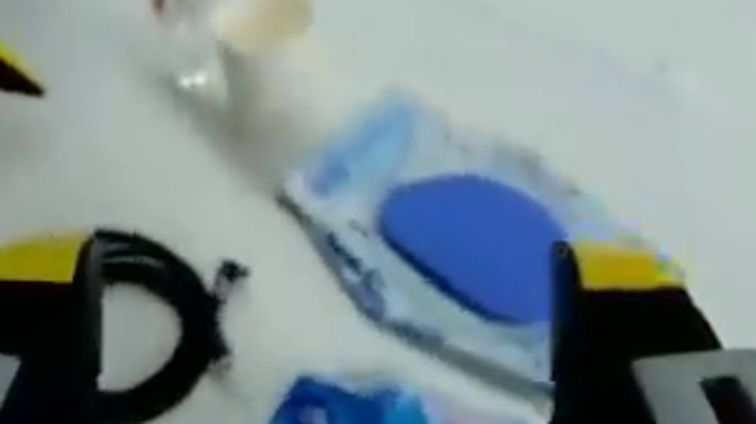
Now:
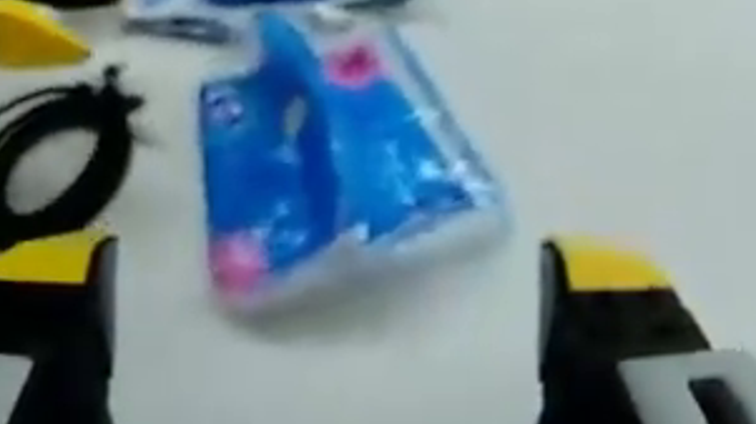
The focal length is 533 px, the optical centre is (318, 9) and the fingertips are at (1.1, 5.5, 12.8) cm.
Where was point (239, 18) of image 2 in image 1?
[397, 290]
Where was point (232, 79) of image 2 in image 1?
[337, 389]
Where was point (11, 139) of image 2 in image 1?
[103, 266]
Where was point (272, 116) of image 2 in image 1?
out of view
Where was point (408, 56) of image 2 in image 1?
out of view
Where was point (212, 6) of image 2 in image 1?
[379, 246]
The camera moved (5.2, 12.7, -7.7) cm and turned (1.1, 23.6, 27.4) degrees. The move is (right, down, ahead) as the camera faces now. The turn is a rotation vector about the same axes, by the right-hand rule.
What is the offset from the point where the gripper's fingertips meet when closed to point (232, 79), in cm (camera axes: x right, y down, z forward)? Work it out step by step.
Match in image 1: (337, 389)
Lens distortion: too large to triangulate
Depth by eye ≈ 26.1 cm
Right of the camera = (x − centre x) × depth ÷ focal length = (232 − 318) × 26.1 ÷ 533 = -4.2 cm
Down from the camera = (y − centre y) × depth ÷ focal length = (79 − 9) × 26.1 ÷ 533 = 3.4 cm
From the fingertips = (right, down, depth) − fingertips = (-4.2, 3.4, 26.1) − (1.1, 5.5, 12.8) = (-5.3, -2.1, 13.3) cm
Between the fingers? no
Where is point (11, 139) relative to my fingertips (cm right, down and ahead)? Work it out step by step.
Match in image 1: (103, 266)
Lens distortion: too large to triangulate
Depth by eye ≈ 26.6 cm
Right of the camera ≈ -17.9 cm
Down from the camera ≈ 7.6 cm
From the fingertips = (right, down, depth) − fingertips = (-17.9, 7.6, 26.6) − (1.1, 5.5, 12.8) = (-19.0, 2.1, 13.8) cm
Between the fingers? no
